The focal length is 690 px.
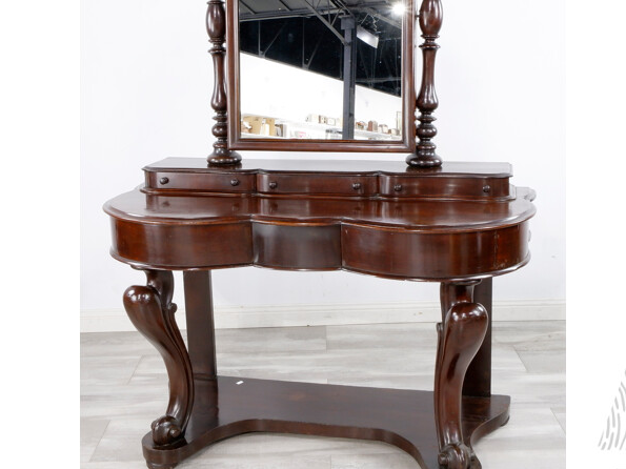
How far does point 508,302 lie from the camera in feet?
10.5

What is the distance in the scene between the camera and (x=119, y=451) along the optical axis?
2231 millimetres

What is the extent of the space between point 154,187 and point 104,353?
1051 millimetres

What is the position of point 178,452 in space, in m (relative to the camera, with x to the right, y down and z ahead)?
(-0.41, 0.66, 2.13)

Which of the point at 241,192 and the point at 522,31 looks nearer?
the point at 241,192

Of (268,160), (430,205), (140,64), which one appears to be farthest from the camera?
(140,64)

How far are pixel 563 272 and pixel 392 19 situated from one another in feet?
5.21

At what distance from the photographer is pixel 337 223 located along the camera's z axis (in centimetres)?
192

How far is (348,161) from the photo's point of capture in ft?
8.02

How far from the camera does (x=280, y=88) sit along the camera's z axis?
7.34 ft

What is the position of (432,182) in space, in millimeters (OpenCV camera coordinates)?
(364, -158, 2091)

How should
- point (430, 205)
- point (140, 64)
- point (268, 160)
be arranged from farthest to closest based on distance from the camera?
point (140, 64)
point (268, 160)
point (430, 205)

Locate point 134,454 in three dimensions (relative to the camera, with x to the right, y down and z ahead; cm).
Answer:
(-56, 69, 222)

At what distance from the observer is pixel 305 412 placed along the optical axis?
92.1 inches

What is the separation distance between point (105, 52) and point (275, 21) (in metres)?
1.07

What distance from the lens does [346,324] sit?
10.6 feet

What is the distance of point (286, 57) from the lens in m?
2.21

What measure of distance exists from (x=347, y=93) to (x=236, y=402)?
44.0 inches

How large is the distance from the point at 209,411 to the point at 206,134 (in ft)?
3.97

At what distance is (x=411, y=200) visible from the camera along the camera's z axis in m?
2.09

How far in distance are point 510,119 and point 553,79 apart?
24 cm

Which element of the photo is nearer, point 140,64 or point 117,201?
point 117,201
